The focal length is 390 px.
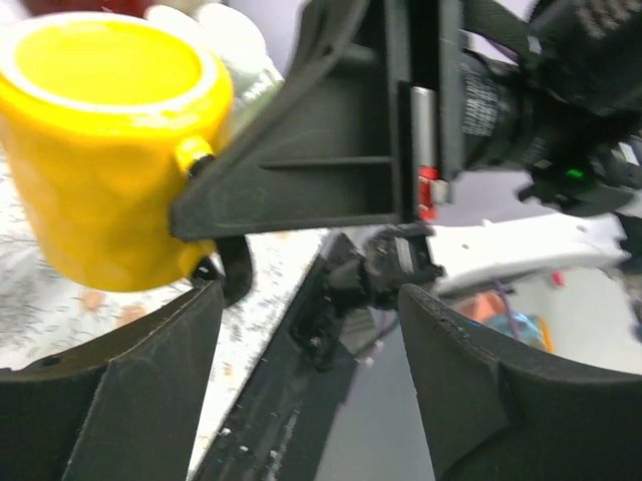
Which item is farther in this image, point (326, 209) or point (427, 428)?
point (326, 209)

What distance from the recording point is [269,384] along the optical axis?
1.299 feet

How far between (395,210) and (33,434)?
4.81 inches

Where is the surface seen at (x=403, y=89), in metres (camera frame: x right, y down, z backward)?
(0.033, -0.057, -0.143)

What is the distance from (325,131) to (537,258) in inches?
13.85

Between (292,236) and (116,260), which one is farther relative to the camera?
(292,236)

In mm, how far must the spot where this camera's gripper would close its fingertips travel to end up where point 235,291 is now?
29

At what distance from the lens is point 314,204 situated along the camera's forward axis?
145 millimetres

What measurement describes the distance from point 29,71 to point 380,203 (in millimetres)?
123

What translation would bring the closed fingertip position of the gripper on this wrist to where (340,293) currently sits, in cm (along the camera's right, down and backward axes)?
(3.5, 4.2, -33.5)

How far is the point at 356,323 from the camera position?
20.82 inches

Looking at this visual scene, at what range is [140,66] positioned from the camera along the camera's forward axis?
0.14 metres

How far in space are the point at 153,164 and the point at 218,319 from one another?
61mm

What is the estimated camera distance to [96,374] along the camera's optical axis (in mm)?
66

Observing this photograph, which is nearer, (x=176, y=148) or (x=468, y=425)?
(x=468, y=425)

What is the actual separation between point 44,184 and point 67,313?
19.4 centimetres

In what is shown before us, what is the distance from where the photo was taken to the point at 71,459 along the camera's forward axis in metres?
0.06

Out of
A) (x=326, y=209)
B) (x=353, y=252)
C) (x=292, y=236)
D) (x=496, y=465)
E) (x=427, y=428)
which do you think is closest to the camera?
(x=496, y=465)

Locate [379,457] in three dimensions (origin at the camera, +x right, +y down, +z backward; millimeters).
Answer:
(82, 263, -481)

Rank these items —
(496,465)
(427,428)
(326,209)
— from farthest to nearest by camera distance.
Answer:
(326,209), (427,428), (496,465)

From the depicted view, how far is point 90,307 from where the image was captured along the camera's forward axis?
296 mm

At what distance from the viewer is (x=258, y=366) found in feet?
1.29

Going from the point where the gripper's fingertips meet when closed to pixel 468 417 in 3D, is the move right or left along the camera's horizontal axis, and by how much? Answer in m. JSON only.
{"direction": "right", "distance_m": 0.035}

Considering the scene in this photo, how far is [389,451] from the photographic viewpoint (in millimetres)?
499

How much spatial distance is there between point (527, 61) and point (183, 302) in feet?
0.58

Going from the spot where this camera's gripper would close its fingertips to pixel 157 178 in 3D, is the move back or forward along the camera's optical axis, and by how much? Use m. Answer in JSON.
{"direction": "back", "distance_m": 0.018}

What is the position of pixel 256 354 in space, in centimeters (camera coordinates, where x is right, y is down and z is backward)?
(-5.7, 11.1, -39.6)
